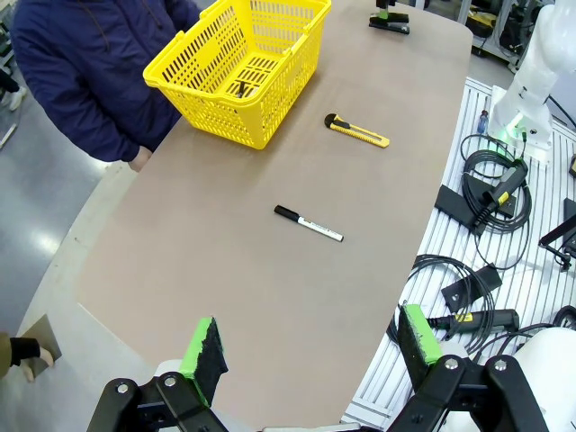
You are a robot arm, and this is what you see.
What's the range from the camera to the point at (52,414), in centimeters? 123.8
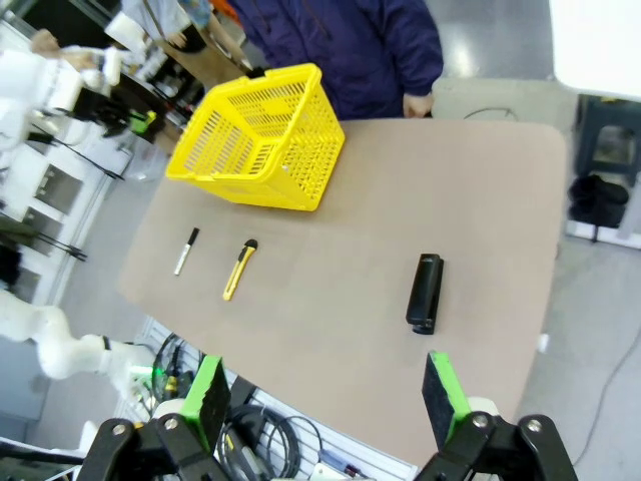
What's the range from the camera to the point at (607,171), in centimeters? 113.8
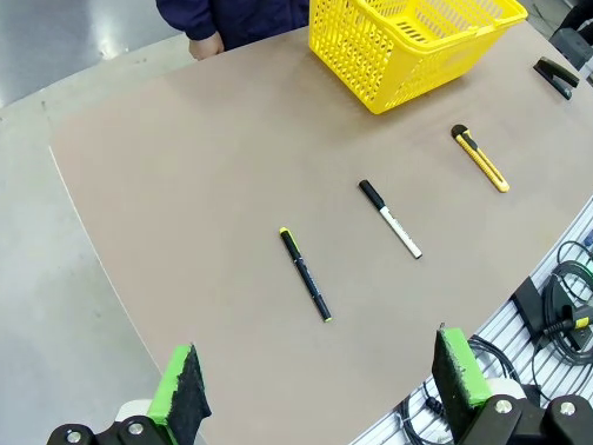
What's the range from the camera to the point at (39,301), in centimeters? 123.1
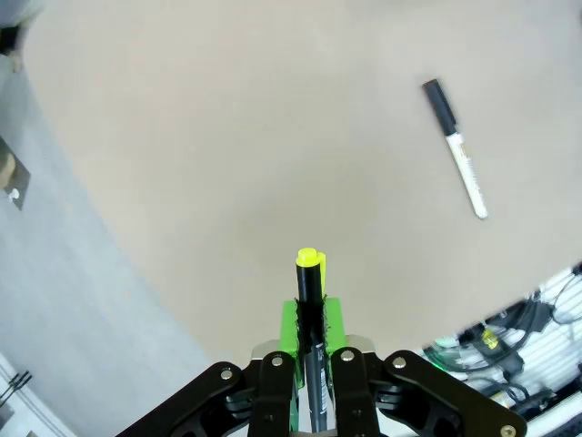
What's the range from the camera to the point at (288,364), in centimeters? 10.0
